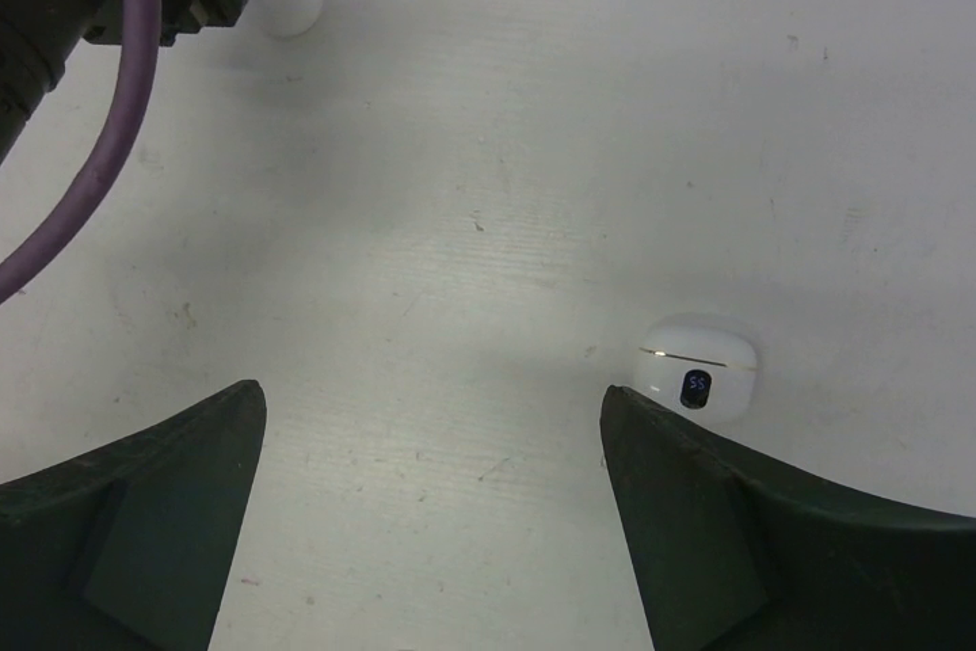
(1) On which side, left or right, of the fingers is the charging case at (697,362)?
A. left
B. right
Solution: B
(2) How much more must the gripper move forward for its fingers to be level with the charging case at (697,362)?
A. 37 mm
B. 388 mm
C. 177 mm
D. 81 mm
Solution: D
